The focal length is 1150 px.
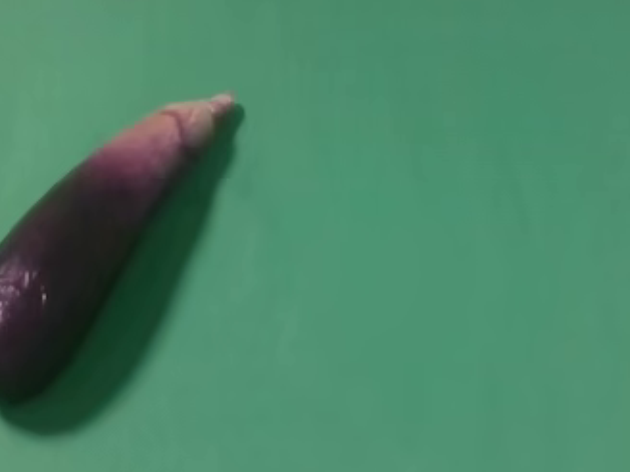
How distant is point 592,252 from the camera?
1.459 ft

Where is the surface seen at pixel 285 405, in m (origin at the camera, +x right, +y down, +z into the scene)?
(-0.010, 0.060, 0.407)

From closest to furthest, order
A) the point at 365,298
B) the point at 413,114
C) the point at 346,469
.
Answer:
the point at 346,469, the point at 365,298, the point at 413,114

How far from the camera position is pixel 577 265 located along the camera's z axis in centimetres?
44.1

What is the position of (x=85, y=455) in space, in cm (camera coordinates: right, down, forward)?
(-7.8, 7.5, 39.8)

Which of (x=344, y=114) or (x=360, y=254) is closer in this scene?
(x=360, y=254)

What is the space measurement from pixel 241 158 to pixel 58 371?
0.127 meters

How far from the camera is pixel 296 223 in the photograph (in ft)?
1.516

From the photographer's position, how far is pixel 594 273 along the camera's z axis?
43.8 centimetres

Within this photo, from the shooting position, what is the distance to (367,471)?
0.388 m

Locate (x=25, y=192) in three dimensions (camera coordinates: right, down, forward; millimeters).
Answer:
(-120, -18, 480)

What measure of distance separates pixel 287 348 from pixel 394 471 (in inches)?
2.48

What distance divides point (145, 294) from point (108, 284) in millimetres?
21

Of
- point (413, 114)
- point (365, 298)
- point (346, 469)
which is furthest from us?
point (413, 114)

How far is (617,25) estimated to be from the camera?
53.3cm

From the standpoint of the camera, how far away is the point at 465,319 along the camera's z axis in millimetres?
427

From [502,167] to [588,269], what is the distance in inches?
2.42

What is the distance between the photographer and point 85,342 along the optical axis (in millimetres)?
429

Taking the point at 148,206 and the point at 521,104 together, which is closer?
the point at 148,206

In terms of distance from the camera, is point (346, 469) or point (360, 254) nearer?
point (346, 469)

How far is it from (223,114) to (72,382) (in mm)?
142

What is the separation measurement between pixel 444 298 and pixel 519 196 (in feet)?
0.200

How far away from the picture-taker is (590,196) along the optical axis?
464mm
